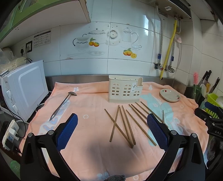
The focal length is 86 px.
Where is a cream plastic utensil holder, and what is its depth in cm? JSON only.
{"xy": [124, 89], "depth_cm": 44.9}
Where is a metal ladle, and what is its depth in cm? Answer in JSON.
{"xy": [62, 103], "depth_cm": 40.7}
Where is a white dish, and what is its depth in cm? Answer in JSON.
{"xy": [169, 95], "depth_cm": 58.1}
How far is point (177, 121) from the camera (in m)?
0.344
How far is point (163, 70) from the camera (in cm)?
61.1
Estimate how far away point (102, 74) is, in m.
0.573
